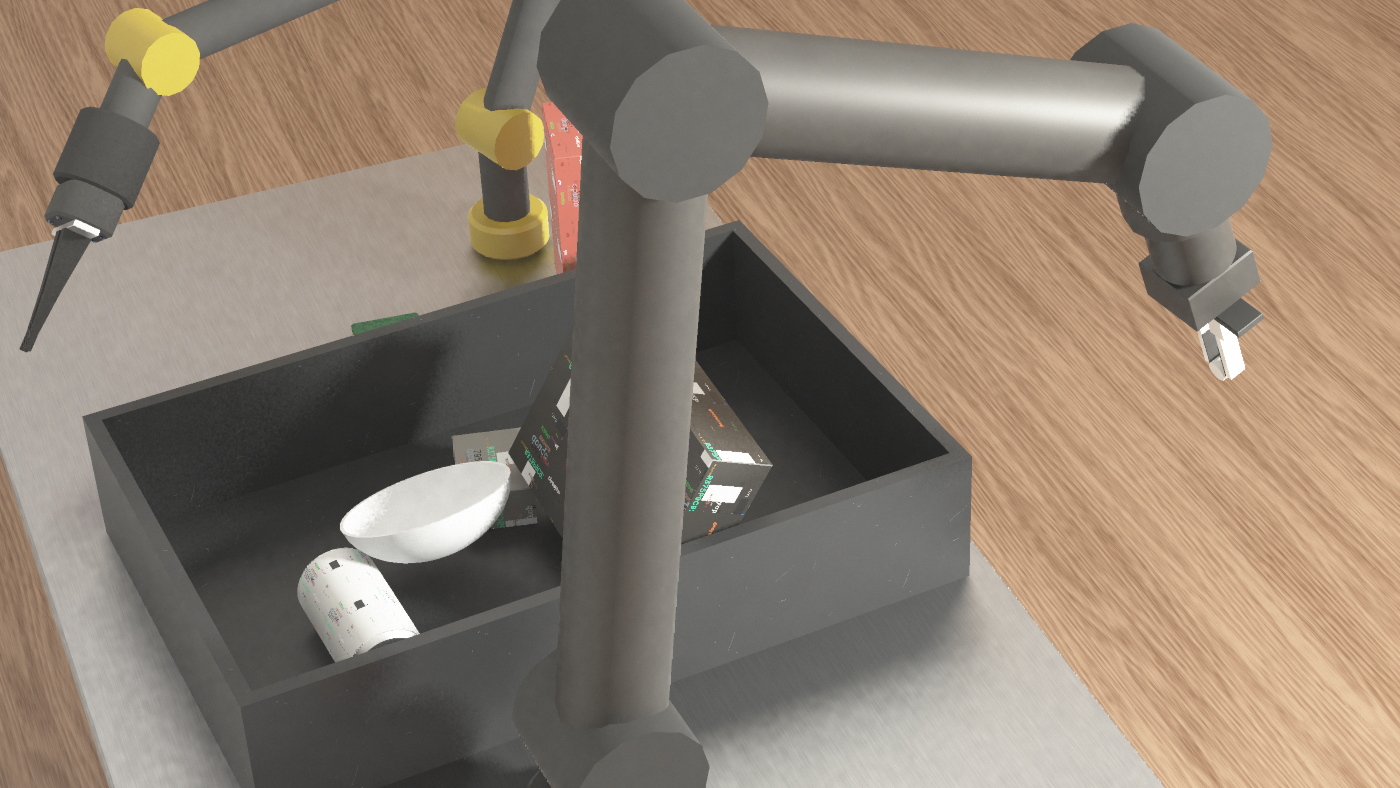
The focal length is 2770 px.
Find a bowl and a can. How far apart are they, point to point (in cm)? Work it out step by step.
Bowl: at (428, 506), depth ≈ 226.4 cm
Can: at (351, 604), depth ≈ 212.6 cm
Offset across the image ≈ 8.3 cm
Depth offset = 226.4 - 212.6 = 13.8 cm
Total distance = sqrt(offset across the image^2 + depth offset^2) = sqrt(8.3^2 + 13.8^2) = 16.1 cm
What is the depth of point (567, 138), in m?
2.463
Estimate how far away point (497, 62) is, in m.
2.564
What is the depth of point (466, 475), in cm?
226.2
